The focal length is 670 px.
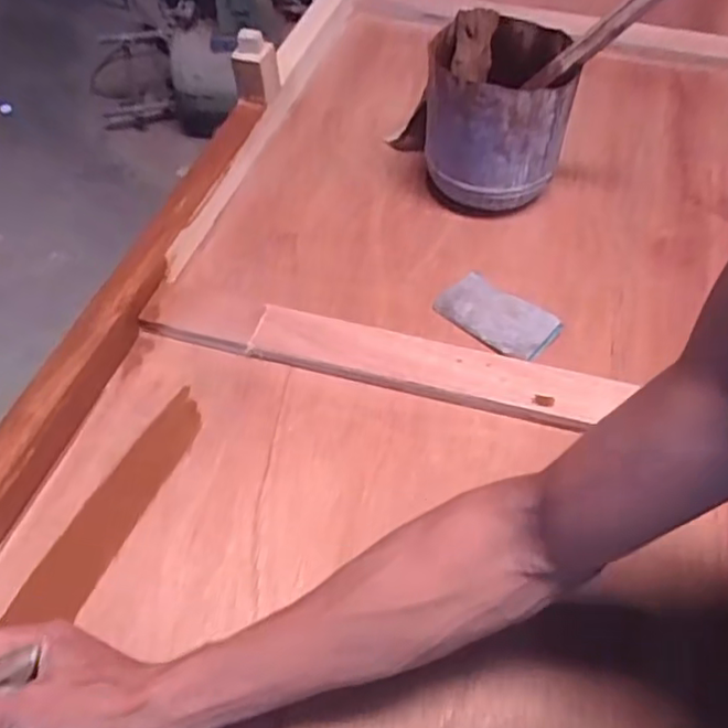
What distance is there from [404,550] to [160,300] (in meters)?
0.406

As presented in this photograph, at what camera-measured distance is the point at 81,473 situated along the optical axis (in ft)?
1.811

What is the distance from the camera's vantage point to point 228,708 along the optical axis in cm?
36.8

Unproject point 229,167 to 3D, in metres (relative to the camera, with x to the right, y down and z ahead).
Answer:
(-0.146, -0.216, 0.772)

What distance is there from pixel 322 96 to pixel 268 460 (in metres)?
0.507

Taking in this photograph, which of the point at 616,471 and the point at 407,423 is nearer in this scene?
the point at 616,471

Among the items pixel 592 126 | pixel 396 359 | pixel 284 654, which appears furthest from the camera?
pixel 592 126

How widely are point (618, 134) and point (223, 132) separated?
1.586 ft

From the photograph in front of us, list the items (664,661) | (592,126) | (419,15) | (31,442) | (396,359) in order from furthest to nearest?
(419,15)
(592,126)
(396,359)
(31,442)
(664,661)

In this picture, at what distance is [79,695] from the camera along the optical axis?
1.187 ft

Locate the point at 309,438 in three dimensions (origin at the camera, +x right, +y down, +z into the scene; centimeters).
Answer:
(-4.7, 6.6, 58.4)

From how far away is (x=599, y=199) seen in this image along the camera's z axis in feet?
2.513

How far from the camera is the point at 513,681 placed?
0.457m

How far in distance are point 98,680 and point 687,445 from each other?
330 mm

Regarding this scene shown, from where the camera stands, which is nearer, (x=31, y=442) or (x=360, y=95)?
(x=31, y=442)

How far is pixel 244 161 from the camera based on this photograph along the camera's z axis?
0.784 meters

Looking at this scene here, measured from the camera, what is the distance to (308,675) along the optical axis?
36.1cm

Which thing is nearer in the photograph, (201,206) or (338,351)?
(338,351)

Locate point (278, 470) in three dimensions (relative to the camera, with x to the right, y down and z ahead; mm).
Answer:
(-72, 92, 572)

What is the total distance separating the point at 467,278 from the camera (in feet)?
2.232

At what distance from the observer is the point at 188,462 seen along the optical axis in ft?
1.896

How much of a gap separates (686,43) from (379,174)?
1.599 ft

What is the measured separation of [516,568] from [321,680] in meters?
0.125
